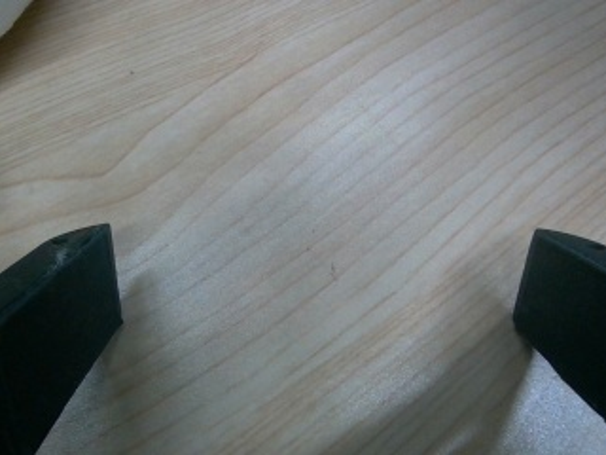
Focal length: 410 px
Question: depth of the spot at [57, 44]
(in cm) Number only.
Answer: 12.8

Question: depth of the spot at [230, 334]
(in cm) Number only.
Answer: 9.4

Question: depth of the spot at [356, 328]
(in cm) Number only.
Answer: 9.6

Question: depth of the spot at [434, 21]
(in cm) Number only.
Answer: 14.1

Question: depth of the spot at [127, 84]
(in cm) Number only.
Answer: 12.3

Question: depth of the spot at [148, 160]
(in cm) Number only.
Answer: 11.2

